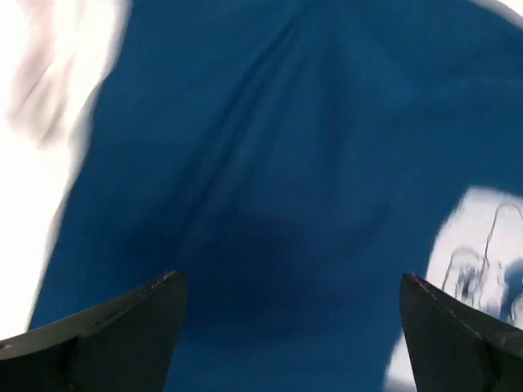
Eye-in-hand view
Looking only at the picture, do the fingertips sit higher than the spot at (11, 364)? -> Yes.
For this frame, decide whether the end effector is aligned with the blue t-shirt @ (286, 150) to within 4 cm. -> Yes.
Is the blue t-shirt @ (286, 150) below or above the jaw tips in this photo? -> The blue t-shirt @ (286, 150) appears above the jaw tips in the photo.
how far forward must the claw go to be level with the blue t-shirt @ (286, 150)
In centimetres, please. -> The blue t-shirt @ (286, 150): 11.4 cm.
